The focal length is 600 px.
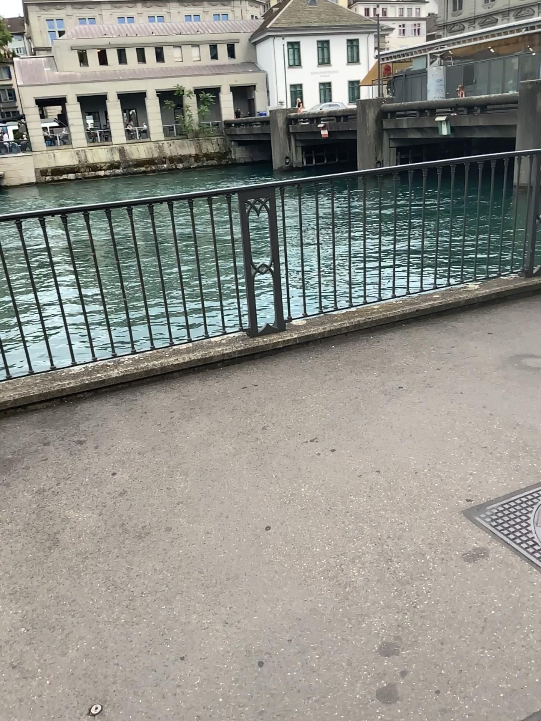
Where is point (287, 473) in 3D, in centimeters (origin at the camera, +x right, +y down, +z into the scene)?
(8, 55, 276)

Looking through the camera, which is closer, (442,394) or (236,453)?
(236,453)

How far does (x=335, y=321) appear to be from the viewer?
4539mm

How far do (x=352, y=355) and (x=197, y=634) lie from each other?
2438 millimetres

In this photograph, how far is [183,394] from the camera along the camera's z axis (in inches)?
144

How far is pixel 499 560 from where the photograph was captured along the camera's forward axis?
210 centimetres

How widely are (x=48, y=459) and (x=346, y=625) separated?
1.82 metres

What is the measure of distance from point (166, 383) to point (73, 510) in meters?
1.33

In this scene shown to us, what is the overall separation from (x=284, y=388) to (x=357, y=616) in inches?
71.8

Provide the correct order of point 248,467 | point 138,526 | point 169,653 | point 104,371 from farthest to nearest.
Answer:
point 104,371 → point 248,467 → point 138,526 → point 169,653

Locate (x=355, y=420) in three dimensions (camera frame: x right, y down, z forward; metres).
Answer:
(0.46, 0.36, 3.19)

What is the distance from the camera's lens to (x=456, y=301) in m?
4.82

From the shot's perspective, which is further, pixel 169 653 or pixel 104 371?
pixel 104 371

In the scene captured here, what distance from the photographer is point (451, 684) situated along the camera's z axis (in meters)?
1.67

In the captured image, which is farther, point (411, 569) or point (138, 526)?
point (138, 526)

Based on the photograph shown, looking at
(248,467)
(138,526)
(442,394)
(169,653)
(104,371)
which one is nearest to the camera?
(169,653)

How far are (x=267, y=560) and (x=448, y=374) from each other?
74.7 inches

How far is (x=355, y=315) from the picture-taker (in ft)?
15.0

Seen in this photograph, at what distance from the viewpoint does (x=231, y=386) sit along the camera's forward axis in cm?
372

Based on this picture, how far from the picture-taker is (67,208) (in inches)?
138

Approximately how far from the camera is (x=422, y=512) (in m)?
2.40

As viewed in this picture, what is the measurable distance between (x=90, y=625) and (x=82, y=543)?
1.48 ft

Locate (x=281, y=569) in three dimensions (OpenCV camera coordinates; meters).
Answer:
(0.05, 0.78, 2.16)
